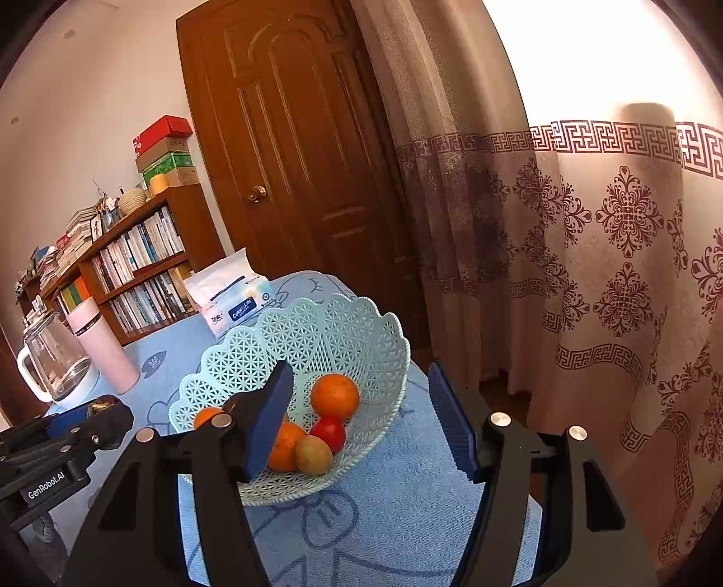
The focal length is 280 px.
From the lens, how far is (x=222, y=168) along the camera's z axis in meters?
1.01

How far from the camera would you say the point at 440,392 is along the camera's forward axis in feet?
0.32

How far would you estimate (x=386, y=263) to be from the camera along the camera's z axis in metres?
1.21

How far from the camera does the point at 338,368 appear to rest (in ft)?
0.88

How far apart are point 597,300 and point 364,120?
1.01 m

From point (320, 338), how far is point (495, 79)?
0.69 m

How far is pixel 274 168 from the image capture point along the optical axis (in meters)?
1.02

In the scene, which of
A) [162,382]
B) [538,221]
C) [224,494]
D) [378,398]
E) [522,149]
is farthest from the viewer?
[538,221]

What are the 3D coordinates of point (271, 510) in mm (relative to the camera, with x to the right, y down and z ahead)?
(-62, 153, 148)

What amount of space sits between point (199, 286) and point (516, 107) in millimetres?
772

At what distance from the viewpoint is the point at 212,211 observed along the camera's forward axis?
1.08 metres

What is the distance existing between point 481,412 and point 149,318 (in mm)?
1523

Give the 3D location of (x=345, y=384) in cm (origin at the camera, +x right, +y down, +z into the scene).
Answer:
(-1.0, 6.7, 20.5)

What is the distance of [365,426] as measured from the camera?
19.1 centimetres

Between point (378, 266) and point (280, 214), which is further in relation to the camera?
point (378, 266)

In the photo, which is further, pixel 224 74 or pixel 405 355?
pixel 224 74

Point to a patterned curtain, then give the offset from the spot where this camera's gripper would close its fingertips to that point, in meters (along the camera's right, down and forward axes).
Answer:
(588, 271), offset (0.369, -0.076, 0.206)

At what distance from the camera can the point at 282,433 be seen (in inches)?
6.83
